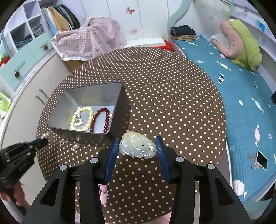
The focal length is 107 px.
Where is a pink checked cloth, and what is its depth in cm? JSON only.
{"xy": [89, 40], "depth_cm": 67.8}
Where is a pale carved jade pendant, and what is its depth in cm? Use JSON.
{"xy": [137, 146], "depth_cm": 11.3}
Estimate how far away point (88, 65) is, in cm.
38.6
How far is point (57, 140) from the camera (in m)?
0.208
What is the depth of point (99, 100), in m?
0.219
